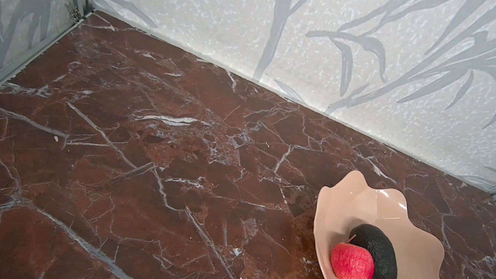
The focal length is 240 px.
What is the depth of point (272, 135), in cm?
49.4
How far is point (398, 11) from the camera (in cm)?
46.2
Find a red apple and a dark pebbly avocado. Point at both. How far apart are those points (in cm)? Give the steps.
Red apple: at (352, 259), depth ~ 33.3 cm
Dark pebbly avocado: at (371, 238), depth ~ 37.1 cm
Gap across the image ~ 4.7 cm
Depth gap = 37.1 - 33.3 = 3.8 cm
Total distance = sqrt(gap across the image**2 + depth gap**2) = sqrt(4.7**2 + 3.8**2) = 6.0 cm
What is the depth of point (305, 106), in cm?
58.9
